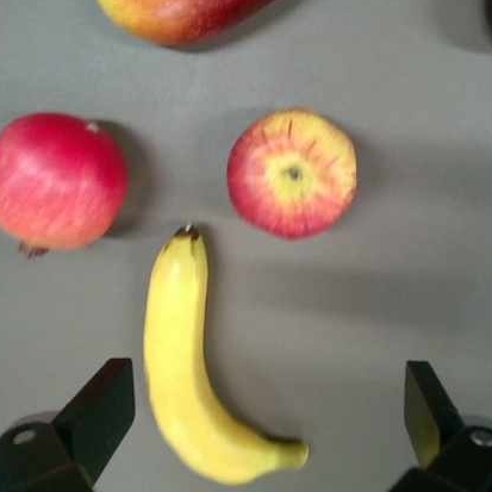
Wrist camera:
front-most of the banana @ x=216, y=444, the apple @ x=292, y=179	the apple
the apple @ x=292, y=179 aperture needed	6.8 cm
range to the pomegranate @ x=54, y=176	24.1 cm
